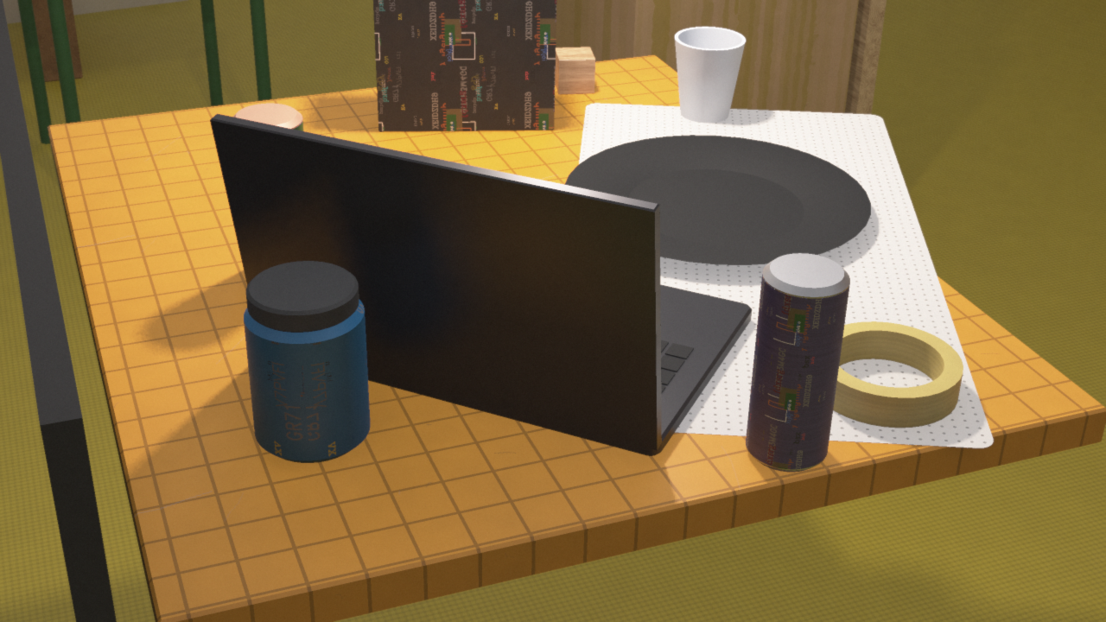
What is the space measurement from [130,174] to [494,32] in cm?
35.6

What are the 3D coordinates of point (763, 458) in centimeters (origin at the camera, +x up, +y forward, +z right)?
(-9.4, 93.8, 13.4)

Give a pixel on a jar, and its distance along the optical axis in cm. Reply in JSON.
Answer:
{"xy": [307, 361], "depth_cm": 89.6}

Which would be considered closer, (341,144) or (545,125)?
(341,144)

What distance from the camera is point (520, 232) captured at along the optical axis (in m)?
0.88

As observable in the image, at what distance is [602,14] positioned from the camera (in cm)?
247.5

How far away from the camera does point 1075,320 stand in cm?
260.1

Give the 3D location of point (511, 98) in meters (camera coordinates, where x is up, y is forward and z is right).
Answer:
(0.204, 1.406, -0.040)

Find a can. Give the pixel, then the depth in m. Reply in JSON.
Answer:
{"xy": [796, 361], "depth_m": 0.895}

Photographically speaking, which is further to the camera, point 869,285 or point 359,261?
point 869,285

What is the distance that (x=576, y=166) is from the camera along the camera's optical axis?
1.32m

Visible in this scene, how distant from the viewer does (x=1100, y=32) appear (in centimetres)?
398.7

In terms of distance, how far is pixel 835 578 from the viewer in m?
1.98

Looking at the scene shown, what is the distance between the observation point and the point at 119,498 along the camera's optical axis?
2.10 metres

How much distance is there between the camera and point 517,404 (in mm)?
974

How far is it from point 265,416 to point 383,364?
0.11m

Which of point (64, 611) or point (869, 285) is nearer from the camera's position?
point (869, 285)

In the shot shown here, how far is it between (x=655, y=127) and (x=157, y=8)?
2.91m

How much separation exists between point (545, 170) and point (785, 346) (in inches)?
19.56
